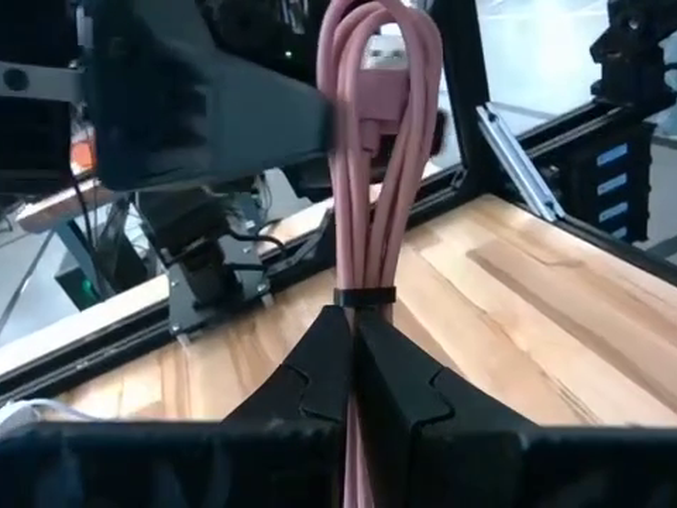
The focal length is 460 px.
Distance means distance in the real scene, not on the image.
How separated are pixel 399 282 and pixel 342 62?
0.410 meters

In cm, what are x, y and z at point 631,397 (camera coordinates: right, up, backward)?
(19.7, -9.7, -31.6)

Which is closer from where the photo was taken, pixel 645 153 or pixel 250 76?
pixel 250 76

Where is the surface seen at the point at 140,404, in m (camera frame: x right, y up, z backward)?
(-0.207, -0.157, -0.462)

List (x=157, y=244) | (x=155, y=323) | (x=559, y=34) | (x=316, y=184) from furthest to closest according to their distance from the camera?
(x=559, y=34)
(x=155, y=323)
(x=157, y=244)
(x=316, y=184)

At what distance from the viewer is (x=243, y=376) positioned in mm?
452

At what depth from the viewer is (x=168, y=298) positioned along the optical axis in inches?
22.50

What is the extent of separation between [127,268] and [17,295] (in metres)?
2.113

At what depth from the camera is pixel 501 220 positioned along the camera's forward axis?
538mm

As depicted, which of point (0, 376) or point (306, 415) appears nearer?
point (306, 415)

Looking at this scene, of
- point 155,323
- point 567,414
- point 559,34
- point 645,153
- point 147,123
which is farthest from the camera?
point 559,34

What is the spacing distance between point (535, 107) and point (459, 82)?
209.0 centimetres

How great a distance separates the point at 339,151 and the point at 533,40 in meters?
2.560

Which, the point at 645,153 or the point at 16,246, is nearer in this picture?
the point at 645,153

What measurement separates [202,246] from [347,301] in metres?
0.441

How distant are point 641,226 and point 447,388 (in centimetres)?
75.1

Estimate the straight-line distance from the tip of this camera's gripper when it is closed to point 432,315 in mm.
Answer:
347

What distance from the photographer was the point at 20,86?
4.95 inches

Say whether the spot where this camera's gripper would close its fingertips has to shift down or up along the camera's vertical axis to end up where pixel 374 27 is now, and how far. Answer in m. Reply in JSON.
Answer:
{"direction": "up", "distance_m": 0.069}

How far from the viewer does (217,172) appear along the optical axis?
0.114 m

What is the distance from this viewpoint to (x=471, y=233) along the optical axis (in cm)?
53.7

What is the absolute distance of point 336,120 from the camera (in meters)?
0.101

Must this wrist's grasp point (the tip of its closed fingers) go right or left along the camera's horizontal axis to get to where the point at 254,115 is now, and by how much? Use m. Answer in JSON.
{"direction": "left", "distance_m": 0.023}

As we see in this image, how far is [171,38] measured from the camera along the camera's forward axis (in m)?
0.123

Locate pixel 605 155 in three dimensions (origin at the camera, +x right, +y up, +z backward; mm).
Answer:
(351, 129, -621)

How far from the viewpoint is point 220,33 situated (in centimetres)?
16.6

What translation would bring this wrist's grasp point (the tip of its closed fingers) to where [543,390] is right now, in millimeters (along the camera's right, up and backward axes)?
(146, -79, -230)
